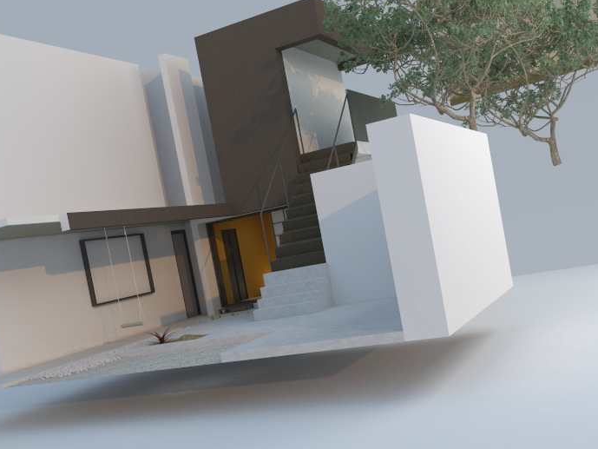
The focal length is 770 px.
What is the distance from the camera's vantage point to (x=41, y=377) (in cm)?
1099

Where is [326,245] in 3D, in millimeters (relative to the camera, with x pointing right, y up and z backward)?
(464, -353, -12909)

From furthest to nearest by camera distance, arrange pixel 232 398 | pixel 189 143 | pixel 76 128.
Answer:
pixel 189 143 > pixel 76 128 > pixel 232 398

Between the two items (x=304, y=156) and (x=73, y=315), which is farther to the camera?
(x=304, y=156)

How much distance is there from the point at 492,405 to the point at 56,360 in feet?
26.6

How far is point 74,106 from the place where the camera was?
15068 millimetres

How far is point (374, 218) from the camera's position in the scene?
1255 cm

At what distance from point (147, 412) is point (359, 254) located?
4.43m

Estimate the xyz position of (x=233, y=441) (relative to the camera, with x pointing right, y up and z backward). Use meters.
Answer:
(-0.68, -2.25, -7.78)

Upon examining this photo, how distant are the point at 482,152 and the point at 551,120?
9405mm

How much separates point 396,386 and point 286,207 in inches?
304

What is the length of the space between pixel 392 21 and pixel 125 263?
7031mm

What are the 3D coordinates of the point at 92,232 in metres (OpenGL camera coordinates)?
(-4.02, -0.15, -14.81)

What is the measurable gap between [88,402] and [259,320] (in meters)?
3.09

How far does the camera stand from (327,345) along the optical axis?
8614 mm

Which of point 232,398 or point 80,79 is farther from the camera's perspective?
point 80,79

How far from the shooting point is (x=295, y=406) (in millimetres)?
8939

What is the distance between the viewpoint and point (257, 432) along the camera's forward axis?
801cm

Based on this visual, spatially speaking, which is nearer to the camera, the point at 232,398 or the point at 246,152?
the point at 232,398

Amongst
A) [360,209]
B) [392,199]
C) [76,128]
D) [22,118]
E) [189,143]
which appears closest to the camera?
[392,199]

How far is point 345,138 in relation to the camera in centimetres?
1822

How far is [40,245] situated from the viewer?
13.5 m

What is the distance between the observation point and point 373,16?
44.1ft
